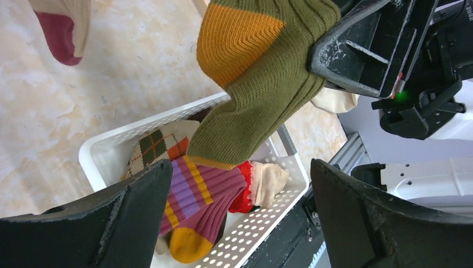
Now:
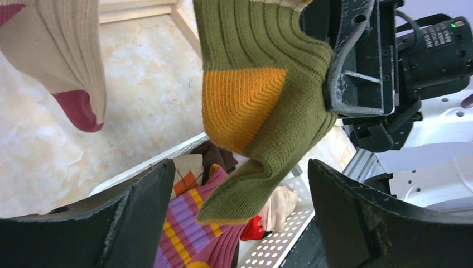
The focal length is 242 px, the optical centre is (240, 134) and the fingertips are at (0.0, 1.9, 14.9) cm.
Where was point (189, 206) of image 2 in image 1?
[182, 172]
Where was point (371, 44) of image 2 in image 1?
[396, 22]
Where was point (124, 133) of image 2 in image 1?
[119, 90]
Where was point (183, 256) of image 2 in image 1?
[171, 220]
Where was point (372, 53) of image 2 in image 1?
[393, 32]
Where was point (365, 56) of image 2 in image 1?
[385, 33]
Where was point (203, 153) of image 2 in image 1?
[200, 120]
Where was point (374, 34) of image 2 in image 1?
[403, 11]
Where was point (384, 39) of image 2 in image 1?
[412, 20]
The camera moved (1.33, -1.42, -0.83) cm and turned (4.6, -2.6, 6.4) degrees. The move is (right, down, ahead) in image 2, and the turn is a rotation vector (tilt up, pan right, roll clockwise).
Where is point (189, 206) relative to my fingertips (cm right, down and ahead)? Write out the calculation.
Match in image 1: (182, 172)
Lens distortion: small
Corrected for the turn = (182, 172) rotated by (-4.6, 2.6, -6.4) degrees = (198, 197)
Shift in x = 198 - 189 = 9 px, too small to triangulate
Depth: about 31.3 cm
Right of the camera: about -6.6 cm
Down from the camera: about 9.5 cm
From the fingertips = (right, down, depth) - fingertips = (-6.6, 9.5, 31.3) - (0.0, 1.9, 14.9) = (-6.6, 7.6, 16.4) cm
Is that point where the fingertips would close? no
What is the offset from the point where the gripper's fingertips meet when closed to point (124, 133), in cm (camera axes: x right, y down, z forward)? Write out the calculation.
Match in image 1: (119, 90)
Lens distortion: small
Corrected for the turn = (119, 90) rotated by (-4.6, 2.6, -6.4) degrees = (130, 123)
Shift in y = 123 - 133 = -10 px
Pixels from centre = 123 - 134 = -11 px
Depth = (focal length * move down - pixels from centre * move ahead) / shift = (242 * (-1.42) - (-11) * (-0.83)) / (-10) = (-343.64 - 9.13) / (-10) = -352.77 / (-10) = 35.3 cm
Right of the camera = (x - centre x) * depth / focal length = (124 - 240) * 35.3 / 242 = -16.9 cm
Down from the camera = (y - centre y) * depth / focal length = (133 - 134) * 35.3 / 242 = -0.1 cm
From the fingertips = (right, down, depth) - fingertips = (-16.9, -0.1, 35.3) - (0.0, 1.9, 14.9) = (-16.9, -2.0, 20.4) cm
Is that point where the fingertips would close? no
